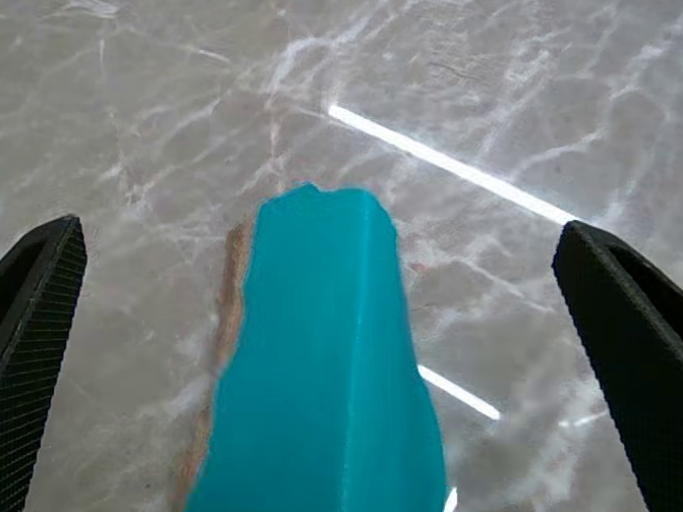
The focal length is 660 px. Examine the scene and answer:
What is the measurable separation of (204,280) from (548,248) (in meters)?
0.109

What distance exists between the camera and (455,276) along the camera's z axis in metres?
0.210

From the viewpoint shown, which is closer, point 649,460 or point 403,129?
point 649,460

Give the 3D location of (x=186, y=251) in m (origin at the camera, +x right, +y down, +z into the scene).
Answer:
(-0.050, -0.001, 0.210)

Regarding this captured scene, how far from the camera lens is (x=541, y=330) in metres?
0.199

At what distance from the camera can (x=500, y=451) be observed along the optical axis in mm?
175

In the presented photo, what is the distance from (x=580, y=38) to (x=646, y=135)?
62mm

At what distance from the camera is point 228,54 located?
0.910 ft

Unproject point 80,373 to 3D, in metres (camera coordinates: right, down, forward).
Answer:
(-0.073, 0.033, 0.180)

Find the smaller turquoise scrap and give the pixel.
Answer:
[323, 391]

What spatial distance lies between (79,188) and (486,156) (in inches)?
5.65

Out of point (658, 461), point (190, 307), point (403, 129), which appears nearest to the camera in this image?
point (658, 461)

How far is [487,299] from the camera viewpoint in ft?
0.672

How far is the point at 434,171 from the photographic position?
0.238 metres

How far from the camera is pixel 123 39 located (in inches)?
11.02

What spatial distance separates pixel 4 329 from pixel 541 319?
15.4 centimetres

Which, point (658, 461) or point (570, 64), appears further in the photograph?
point (570, 64)

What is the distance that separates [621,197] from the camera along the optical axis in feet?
0.768
